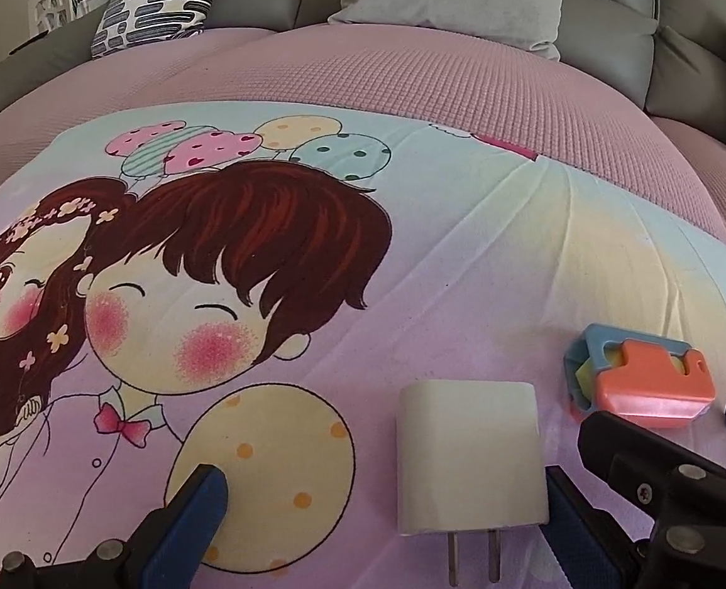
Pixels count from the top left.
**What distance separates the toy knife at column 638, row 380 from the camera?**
11.0 cm.

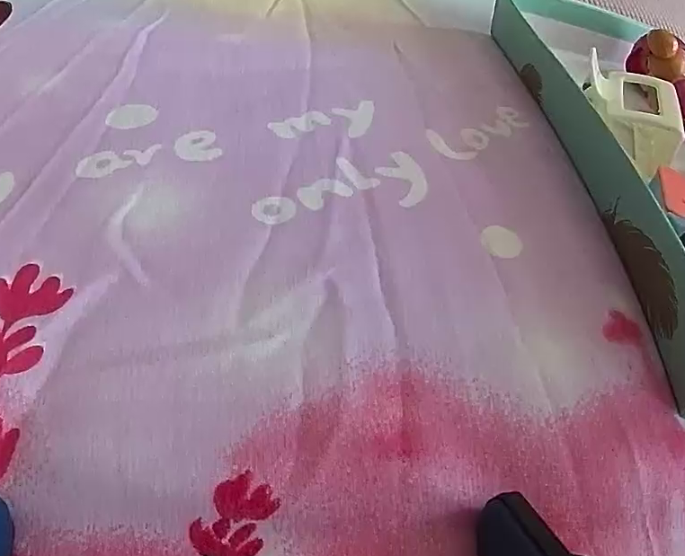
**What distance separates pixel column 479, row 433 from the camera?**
12.1 cm.

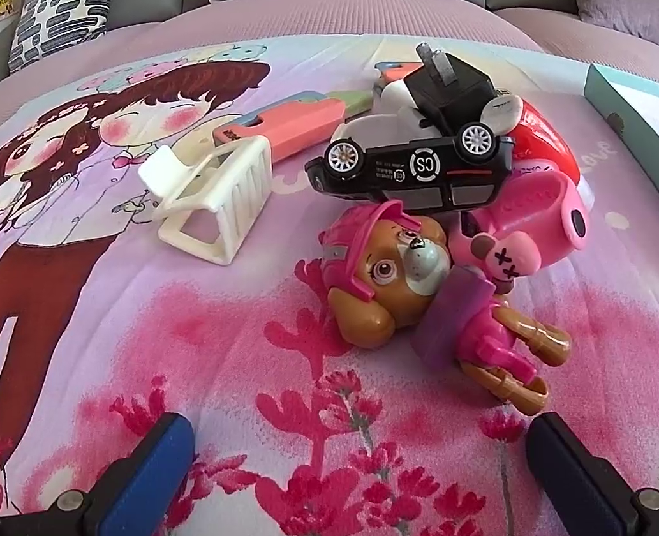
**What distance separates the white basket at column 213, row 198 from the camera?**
13.1 cm.

